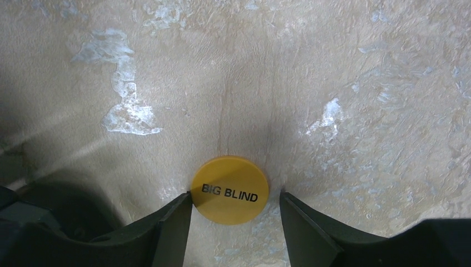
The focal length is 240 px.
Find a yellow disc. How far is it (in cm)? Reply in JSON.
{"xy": [229, 186], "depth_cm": 14.3}
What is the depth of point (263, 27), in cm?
12.0
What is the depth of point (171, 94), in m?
0.132
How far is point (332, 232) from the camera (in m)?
0.077
